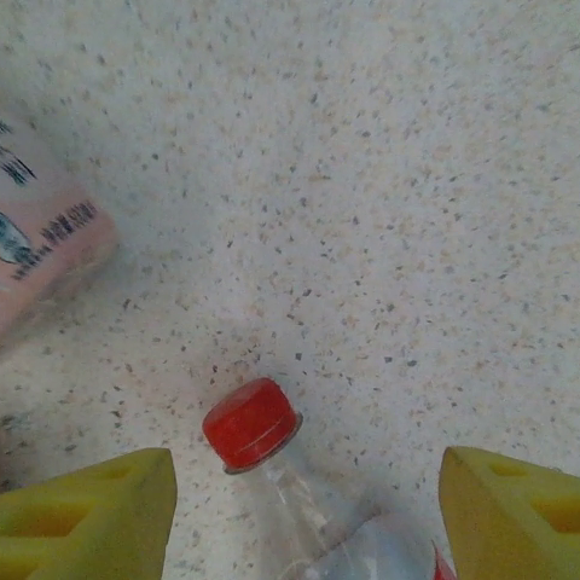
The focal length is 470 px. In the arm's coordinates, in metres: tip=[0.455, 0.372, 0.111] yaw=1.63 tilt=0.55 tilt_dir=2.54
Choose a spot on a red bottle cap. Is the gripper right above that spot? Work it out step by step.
Red bottle cap: pixel (254, 422)
Where the gripper would land: (235, 396)
Offset right in the picture ≈ 0.005 m
Offset up in the picture ≈ -0.007 m
Picture right, in the arm's axes = (cos(yaw), sin(yaw)) = (cos(1.63), sin(1.63)) = (-0.059, 0.998)
Picture up, in the arm's axes = (-sin(yaw), cos(yaw)) = (-0.998, -0.059)
Move = offset right × picture right + offset up × picture up = 0.005 × (-0.059, 0.998) + (-0.007) × (-0.998, -0.059) = (0.007, 0.005) m
New position = tip + move = (0.455, 0.372) + (0.007, 0.005) = (0.462, 0.377) m
Distance to move = √(0.007² + 0.005²) = 0.009 m
Lined up (within 0.02 m)? 0.009 < 0.02, so yes
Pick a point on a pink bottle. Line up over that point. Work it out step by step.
Pink bottle: pixel (10, 232)
Where the gripper would land: (235, 396)
Offset right in the picture ≈ -0.056 m
Offset up in the picture ≈ 0.049 m
Picture right, in the arm's axes = (cos(yaw), sin(yaw)) = (cos(1.63), sin(1.63)) = (-0.059, 0.998)
Picture up, in the arm's axes = (-sin(yaw), cos(yaw)) = (-0.998, -0.059)
Move = offset right × picture right + offset up × picture up = -0.056 × (-0.059, 0.998) + 0.049 × (-0.998, -0.059) = (-0.046, -0.059) m
New position = tip + move = (0.455, 0.372) + (-0.046, -0.059) = (0.409, 0.313) m
Distance to move = √((-0.046)² + (-0.059)²) = 0.075 m
Already lined up (within 0.02 m)? 0.075 ≥ 0.02, so no
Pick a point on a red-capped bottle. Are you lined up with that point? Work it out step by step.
Red-capped bottle: pixel (326, 531)
Where the gripper would land: (235, 396)
Offset right in the picture ≈ 0.043 m
Offset up in the picture ≈ -0.067 m
Picture right, in the arm's axes = (cos(yaw), sin(yaw)) = (cos(1.63), sin(1.63)) = (-0.059, 0.998)
Picture up, in the arm's axes = (-sin(yaw), cos(yaw)) = (-0.998, -0.059)
Move = offset right × picture right + offset up × picture up = 0.043 × (-0.059, 0.998) + (-0.067) × (-0.998, -0.059) = (0.064, 0.047) m
New position = tip + move = (0.455, 0.372) + (0.064, 0.047) = (0.519, 0.419) m
Distance to move = √(0.064² + 0.047²) = 0.079 m
Lined up (within 0.02 m)? 0.079 ≥ 0.02, so no
